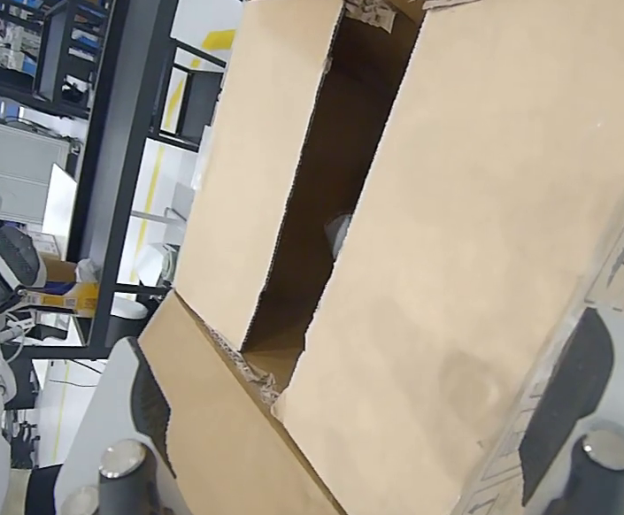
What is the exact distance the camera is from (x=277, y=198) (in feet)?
0.899

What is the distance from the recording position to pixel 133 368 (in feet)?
0.319

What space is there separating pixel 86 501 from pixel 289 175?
0.216 metres

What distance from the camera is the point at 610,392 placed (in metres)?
0.064

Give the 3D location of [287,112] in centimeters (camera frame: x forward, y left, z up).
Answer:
(27.2, 1.5, 8.6)

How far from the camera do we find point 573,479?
0.058 metres

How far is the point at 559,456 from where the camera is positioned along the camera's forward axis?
0.063 metres

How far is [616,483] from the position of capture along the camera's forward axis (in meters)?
0.056

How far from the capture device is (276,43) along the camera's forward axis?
0.937 ft

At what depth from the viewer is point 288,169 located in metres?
0.268

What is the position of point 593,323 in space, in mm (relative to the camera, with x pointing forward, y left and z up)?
(77, -56, -14)

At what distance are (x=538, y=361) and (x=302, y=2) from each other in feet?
0.799

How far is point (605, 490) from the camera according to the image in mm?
56

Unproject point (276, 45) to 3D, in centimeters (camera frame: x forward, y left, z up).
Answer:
(28.5, 2.3, 13.3)
